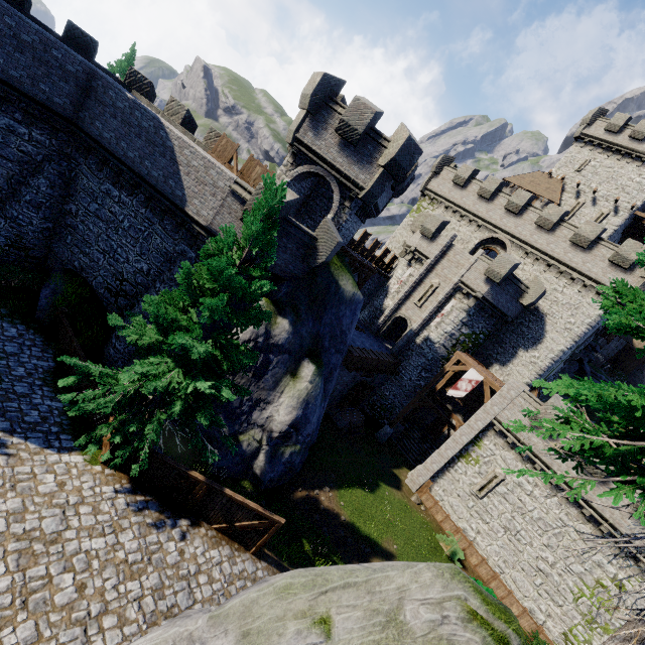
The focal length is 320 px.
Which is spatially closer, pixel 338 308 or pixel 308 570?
pixel 308 570

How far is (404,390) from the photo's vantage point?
28.7m

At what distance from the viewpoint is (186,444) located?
15172 mm

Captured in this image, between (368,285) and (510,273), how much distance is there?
1161 cm

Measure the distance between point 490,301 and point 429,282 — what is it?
16.7 feet

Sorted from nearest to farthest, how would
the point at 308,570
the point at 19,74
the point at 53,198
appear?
1. the point at 308,570
2. the point at 19,74
3. the point at 53,198

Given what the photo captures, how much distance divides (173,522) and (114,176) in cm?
1549

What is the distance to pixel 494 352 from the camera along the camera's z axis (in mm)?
28109

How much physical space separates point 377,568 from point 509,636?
2143mm

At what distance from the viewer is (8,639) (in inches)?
237

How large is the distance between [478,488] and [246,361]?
65.0 feet

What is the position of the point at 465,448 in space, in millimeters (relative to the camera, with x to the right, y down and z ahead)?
(10080, 8941, 22797)

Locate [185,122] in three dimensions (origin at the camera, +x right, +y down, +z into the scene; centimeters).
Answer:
(-798, -1169, 1884)

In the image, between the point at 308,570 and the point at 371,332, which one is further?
the point at 371,332

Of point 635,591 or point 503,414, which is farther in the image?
point 503,414

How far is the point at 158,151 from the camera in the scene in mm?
14602

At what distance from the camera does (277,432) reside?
15.7 metres

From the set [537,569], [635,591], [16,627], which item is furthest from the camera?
[537,569]

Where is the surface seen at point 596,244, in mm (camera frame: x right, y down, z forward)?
(21158, -6040, 24938)

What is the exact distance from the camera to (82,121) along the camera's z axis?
15.2 meters

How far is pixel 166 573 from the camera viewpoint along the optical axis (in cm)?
896

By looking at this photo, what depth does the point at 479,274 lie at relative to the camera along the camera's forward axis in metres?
25.6

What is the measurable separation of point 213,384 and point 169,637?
5562 mm
